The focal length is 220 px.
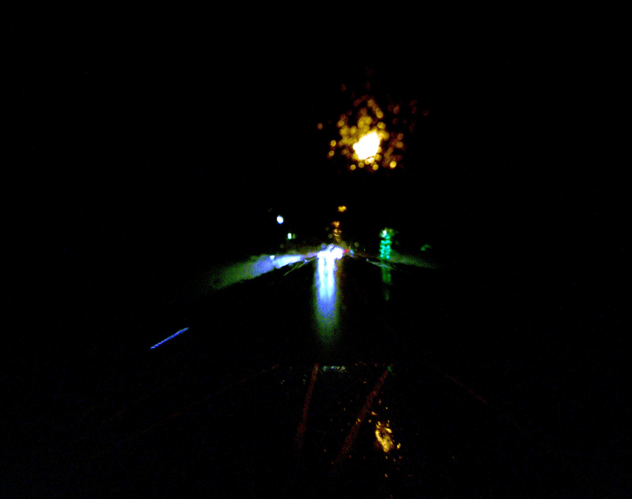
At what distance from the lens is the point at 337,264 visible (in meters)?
23.1

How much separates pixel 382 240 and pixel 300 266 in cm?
1042

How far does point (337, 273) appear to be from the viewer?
47.8ft

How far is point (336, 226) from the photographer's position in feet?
108

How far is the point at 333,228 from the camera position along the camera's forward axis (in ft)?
122

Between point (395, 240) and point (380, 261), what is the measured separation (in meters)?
2.85

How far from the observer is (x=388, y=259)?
2302 centimetres

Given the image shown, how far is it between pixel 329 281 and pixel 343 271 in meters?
4.64

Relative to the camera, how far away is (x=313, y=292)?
344 inches

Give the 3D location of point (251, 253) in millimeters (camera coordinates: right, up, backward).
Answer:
(-3548, -94, -11924)

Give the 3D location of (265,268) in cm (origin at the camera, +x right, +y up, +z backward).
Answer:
(-331, -106, -1413)

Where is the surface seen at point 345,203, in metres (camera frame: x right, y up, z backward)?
(2.07, 3.56, -16.29)

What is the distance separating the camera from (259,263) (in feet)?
43.4

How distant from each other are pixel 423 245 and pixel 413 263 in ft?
6.17

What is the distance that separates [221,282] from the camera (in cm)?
818

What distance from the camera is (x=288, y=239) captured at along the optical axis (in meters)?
23.6
